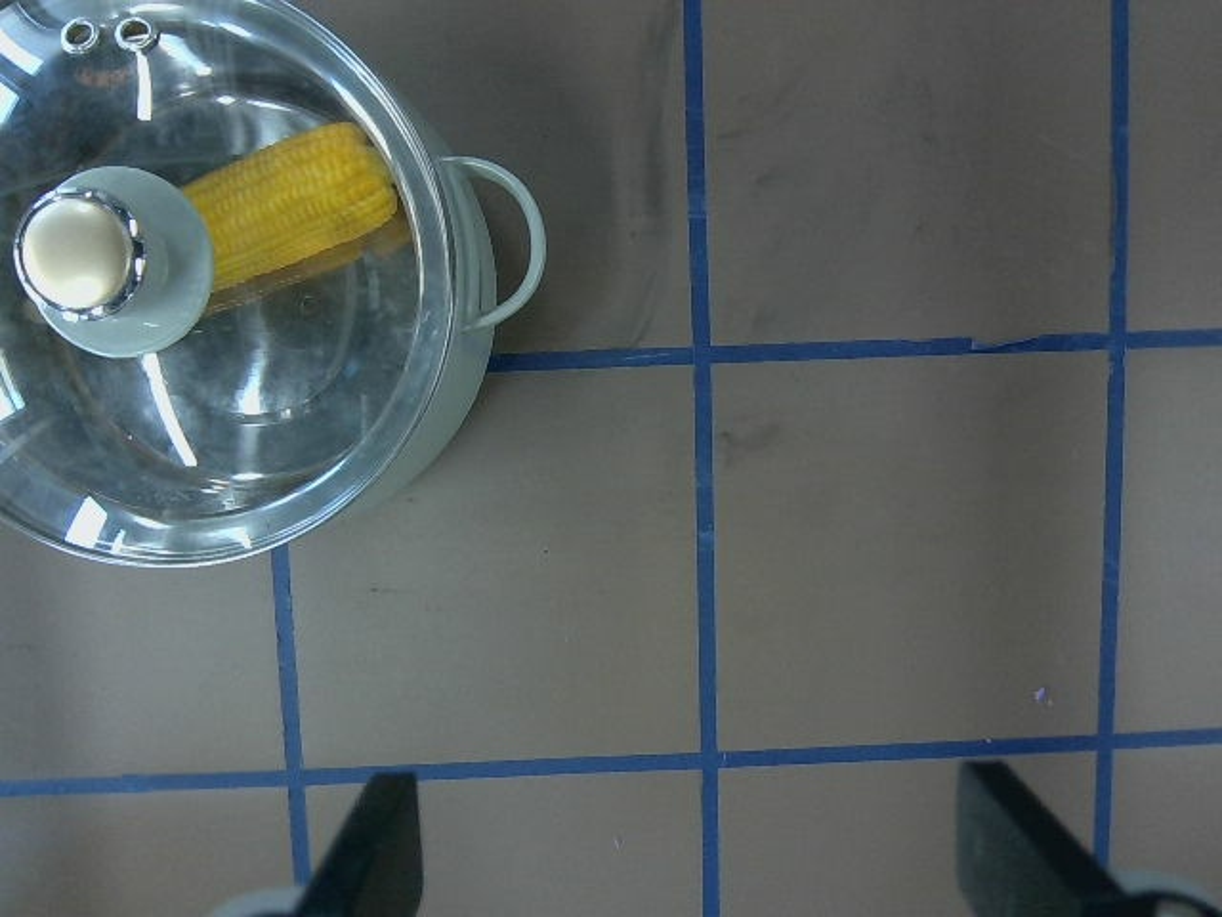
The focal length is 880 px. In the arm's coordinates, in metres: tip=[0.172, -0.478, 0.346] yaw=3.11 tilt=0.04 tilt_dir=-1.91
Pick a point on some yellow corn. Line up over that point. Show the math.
Yellow corn: pixel (316, 190)
Spot straight below the gripper: (631, 528)
Gap right in the picture ≈ -0.139 m
Gap up in the picture ≈ 0.168 m
Picture right, in the arm's axes = (cos(yaw), sin(yaw)) = (cos(3.11), sin(3.11)) = (-1.000, 0.032)
Picture up, in the arm's axes = (-sin(yaw), cos(yaw)) = (-0.032, -1.000)
Move = gap right × picture right + gap up × picture up = -0.139 × (-1.000, 0.032) + 0.168 × (-0.032, -1.000) = (0.134, -0.172) m
Target = tip + move = (0.172, -0.478) + (0.134, -0.172) = (0.306, -0.650) m
Distance to move = √(0.134² + (-0.172)²) = 0.218 m
Lined up before moving (within 0.02 m)? 0.218 ≥ 0.02, so no
